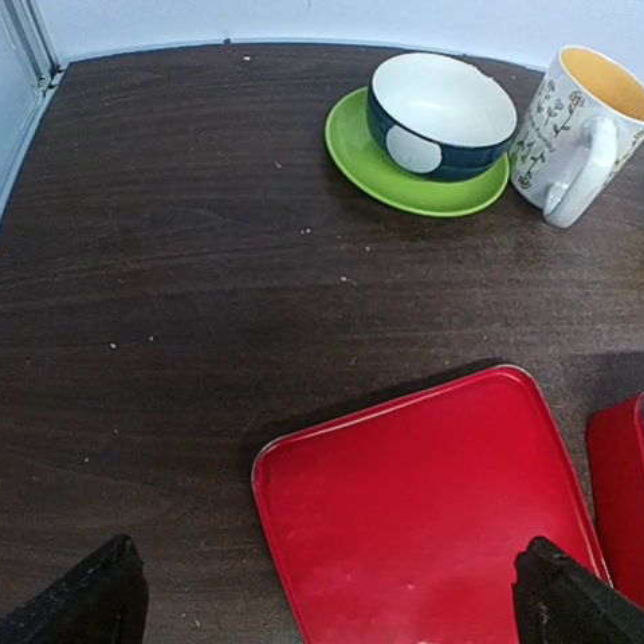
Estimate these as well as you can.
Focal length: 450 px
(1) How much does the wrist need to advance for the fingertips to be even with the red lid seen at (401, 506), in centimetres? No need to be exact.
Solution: Depth-wise, along the approach, the red lid seen at (401, 506) lies in front of the fingers by 12 centimetres.
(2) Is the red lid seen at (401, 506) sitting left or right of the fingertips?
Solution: Measured against the claw, the red lid seen at (401, 506) lies right.
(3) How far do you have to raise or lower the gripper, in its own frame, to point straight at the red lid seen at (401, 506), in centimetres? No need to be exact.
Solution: For the arm to point straight at the red lid seen at (401, 506), its up/down shift in the gripper's frame is 10 centimetres down.
